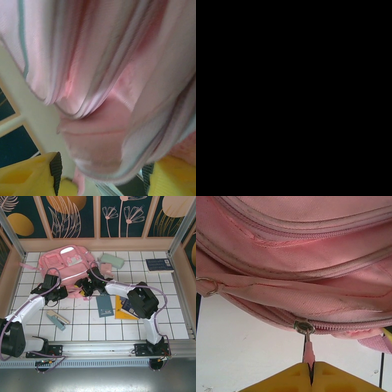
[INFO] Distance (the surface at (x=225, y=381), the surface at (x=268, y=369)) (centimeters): 3.8
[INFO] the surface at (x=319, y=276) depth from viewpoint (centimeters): 12.7
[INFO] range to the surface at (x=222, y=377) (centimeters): 16.9
